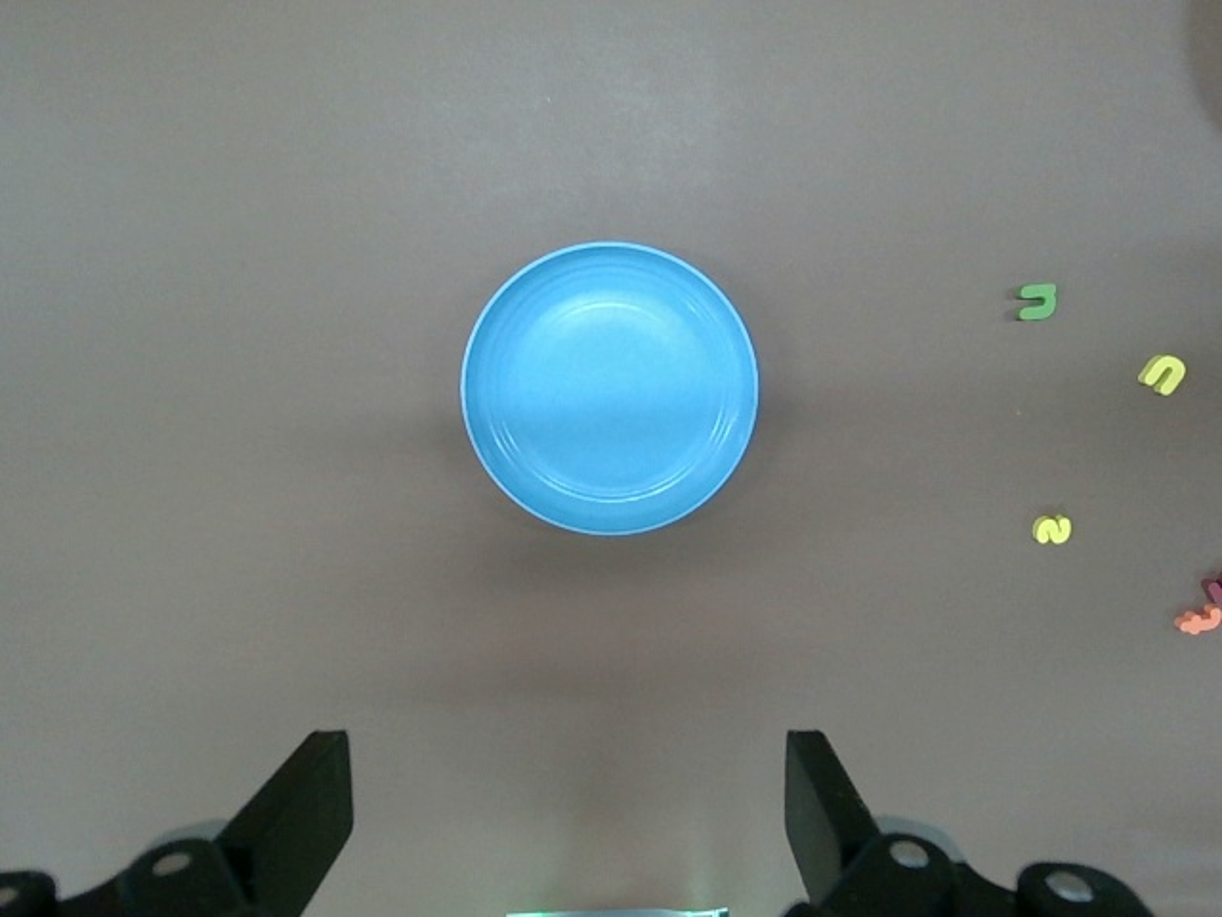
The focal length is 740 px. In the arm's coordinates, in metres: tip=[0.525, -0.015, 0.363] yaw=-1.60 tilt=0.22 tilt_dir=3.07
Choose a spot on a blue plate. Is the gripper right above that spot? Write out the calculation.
Blue plate: at (608, 367)
Spot straight below the gripper: (604, 398)
Gap right in the picture ≈ 0.002 m
Gap up in the picture ≈ 0.021 m
Picture right, in the arm's axes = (cos(yaw), sin(yaw)) = (cos(-1.60), sin(-1.60)) = (-0.029, -1.000)
Picture up, in the arm's axes = (-sin(yaw), cos(yaw)) = (1.000, -0.029)
Move = gap right × picture right + gap up × picture up = 0.002 × (-0.029, -1.000) + 0.021 × (1.000, -0.029) = (0.021, -0.003) m
Target = tip + move = (0.525, -0.015) + (0.021, -0.003) = (0.546, -0.018) m
Length of the move = √(0.021² + (-0.003)²) = 0.021 m
Lined up (within 0.02 m)? 0.021 ≥ 0.02, so no
